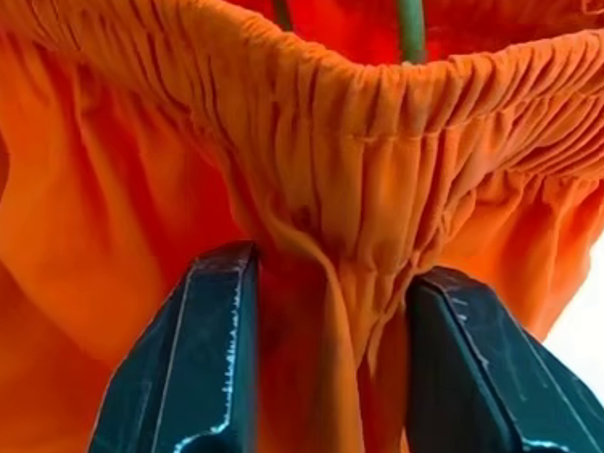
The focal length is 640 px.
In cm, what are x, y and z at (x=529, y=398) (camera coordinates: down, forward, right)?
(1.8, 6.5, 2.3)

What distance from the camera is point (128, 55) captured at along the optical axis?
85 mm

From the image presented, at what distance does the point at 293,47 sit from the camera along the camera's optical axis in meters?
0.066

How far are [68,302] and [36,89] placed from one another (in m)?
0.039

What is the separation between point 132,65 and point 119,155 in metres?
0.025

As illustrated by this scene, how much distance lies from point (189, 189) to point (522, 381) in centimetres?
6.2

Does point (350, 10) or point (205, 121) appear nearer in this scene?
point (205, 121)

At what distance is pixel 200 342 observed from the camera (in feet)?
0.225

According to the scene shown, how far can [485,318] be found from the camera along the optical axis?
0.074 metres

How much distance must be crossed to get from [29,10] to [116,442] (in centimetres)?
6.6

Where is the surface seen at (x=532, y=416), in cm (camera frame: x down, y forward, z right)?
(1.9, 6.4, 2.3)

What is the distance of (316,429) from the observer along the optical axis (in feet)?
0.290

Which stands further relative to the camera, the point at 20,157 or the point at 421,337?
the point at 20,157

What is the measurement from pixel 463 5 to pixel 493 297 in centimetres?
5.7

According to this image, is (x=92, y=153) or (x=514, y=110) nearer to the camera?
(x=514, y=110)

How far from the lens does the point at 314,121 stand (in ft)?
0.228

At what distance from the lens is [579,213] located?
0.109 meters

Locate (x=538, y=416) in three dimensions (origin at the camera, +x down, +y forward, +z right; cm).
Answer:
(1.9, 6.4, 2.4)

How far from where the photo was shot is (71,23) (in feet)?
0.290

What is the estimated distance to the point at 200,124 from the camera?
86 mm

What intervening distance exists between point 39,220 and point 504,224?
81 millimetres
